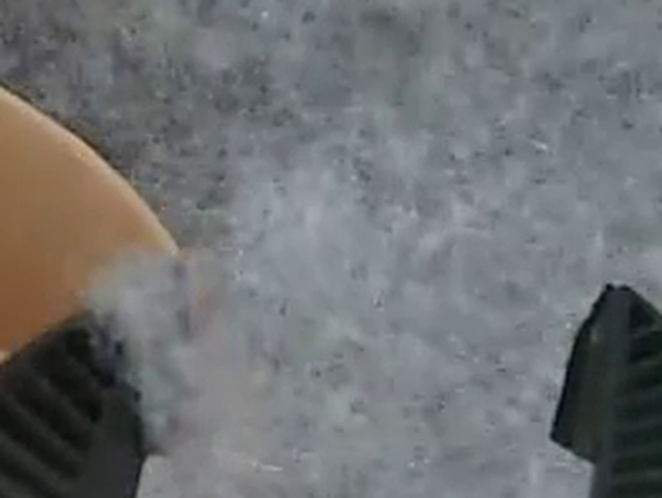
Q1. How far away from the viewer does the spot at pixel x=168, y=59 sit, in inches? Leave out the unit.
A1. 6.3

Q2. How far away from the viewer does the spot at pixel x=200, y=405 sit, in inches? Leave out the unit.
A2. 4.8

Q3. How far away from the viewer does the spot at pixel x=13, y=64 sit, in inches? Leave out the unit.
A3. 6.3

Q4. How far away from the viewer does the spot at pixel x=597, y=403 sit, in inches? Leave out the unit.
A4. 4.4

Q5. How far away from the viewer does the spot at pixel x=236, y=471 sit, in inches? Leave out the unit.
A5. 6.9

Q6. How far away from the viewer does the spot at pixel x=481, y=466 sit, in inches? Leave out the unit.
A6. 7.1

